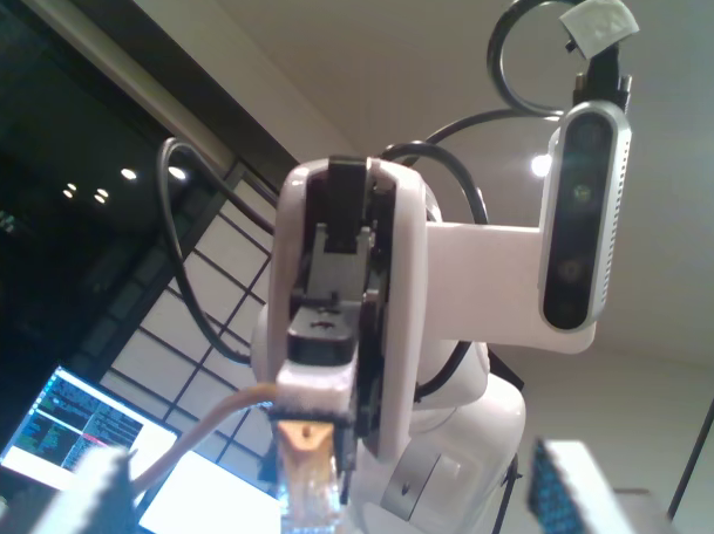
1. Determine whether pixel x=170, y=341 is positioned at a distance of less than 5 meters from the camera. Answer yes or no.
Yes
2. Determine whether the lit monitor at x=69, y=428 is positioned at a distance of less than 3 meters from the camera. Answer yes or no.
Yes
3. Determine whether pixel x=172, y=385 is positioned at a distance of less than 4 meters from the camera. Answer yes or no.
Yes
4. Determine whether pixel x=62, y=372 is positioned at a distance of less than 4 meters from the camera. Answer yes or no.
Yes
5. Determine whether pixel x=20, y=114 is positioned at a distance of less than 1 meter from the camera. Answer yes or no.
No
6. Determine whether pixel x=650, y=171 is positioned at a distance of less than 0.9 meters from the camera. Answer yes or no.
No
